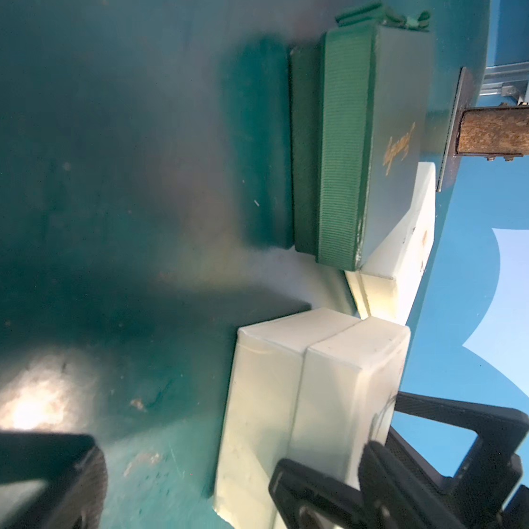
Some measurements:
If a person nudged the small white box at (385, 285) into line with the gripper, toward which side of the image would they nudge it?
Left
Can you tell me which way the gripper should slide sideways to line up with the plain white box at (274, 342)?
Right
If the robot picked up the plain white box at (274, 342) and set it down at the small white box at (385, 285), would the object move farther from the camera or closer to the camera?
Farther
